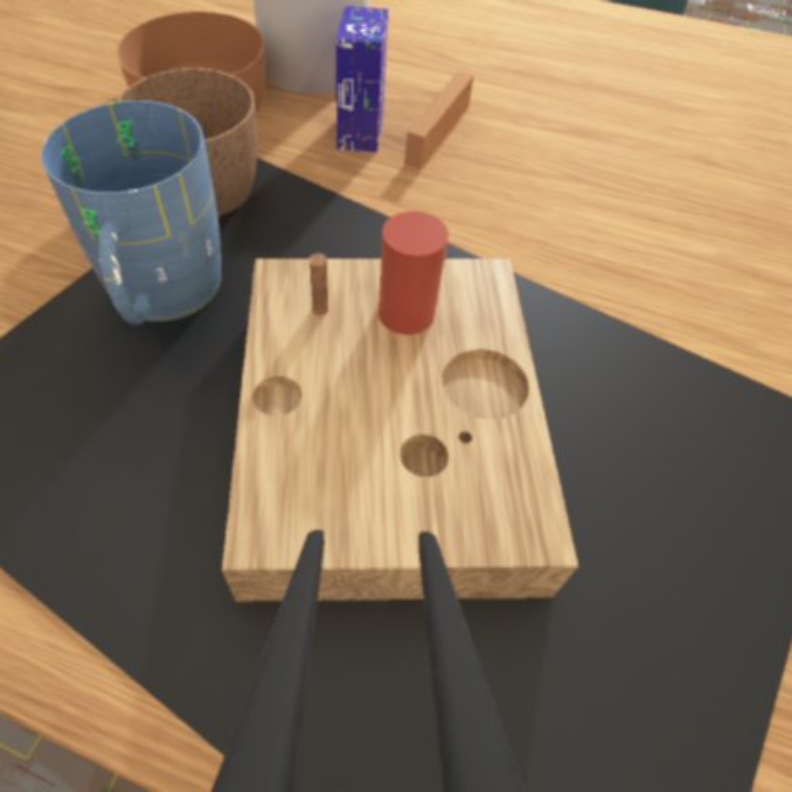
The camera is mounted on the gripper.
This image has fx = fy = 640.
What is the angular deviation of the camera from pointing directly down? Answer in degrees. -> 35 degrees
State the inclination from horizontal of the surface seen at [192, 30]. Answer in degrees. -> 86 degrees
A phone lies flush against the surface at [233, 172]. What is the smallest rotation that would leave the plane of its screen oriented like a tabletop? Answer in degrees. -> 83 degrees
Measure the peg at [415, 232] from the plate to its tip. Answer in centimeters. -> 6.5 cm
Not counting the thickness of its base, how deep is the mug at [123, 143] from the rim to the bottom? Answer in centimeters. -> 11.1 cm
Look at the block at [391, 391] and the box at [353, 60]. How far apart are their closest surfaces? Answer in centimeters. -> 19.3 cm
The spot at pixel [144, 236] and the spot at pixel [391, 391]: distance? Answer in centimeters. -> 17.8 cm
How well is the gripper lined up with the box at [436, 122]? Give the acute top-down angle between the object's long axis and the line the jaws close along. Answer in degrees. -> 64 degrees
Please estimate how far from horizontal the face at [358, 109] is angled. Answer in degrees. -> 90 degrees
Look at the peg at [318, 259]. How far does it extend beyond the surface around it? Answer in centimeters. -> 4.2 cm
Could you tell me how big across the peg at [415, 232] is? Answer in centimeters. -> 3.6 cm
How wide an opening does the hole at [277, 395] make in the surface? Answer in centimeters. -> 2.8 cm
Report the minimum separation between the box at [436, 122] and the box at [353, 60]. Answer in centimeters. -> 2.9 cm
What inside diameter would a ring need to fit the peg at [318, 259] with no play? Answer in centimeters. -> 1.0 cm
